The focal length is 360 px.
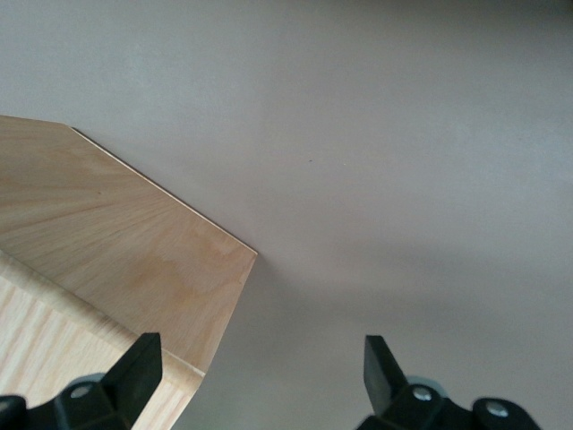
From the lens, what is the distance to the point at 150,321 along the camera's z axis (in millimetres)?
257

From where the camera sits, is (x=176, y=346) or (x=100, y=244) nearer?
(x=176, y=346)

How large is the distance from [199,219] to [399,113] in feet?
1.05

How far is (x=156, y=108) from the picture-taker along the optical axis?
0.51 meters

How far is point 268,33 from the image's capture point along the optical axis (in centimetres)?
47.0

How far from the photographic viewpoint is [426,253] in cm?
53.0

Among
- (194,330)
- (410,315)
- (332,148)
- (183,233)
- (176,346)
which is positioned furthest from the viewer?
(410,315)

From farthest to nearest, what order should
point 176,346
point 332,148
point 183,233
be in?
point 332,148 → point 183,233 → point 176,346

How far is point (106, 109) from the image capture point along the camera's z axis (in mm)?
513

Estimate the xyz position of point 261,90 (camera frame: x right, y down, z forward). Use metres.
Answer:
(-0.041, -0.168, 0.489)

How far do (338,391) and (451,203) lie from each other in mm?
368

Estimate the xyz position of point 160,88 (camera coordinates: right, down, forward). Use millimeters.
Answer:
(-184, -174, 500)

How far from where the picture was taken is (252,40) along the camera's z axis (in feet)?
1.55

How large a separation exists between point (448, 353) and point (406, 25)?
49.3 centimetres

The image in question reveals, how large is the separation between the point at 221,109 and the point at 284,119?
0.292 ft

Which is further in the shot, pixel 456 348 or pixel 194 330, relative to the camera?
pixel 456 348

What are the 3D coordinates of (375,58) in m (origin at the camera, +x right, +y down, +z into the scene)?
(0.110, -0.203, 0.470)

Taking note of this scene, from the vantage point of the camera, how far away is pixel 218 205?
0.53 m

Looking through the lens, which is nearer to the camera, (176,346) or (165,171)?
(176,346)

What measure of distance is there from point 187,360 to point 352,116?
1.217 feet

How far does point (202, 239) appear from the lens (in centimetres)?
47.5

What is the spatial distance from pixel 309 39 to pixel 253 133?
14.3cm

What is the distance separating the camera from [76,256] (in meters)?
0.27
